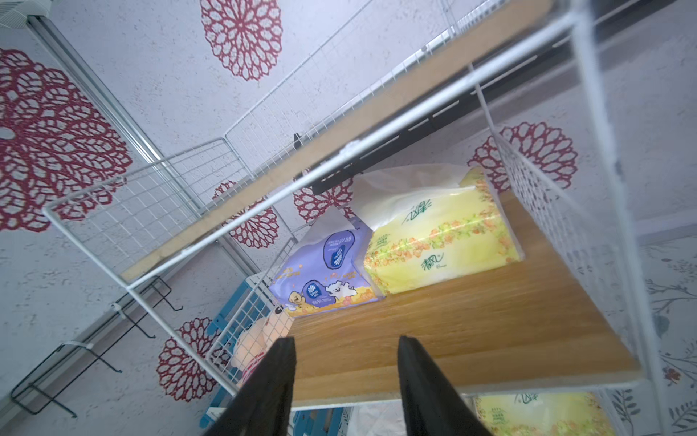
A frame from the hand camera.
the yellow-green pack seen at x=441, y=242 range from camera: 7.8 in
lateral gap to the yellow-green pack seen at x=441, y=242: 3.0 in right
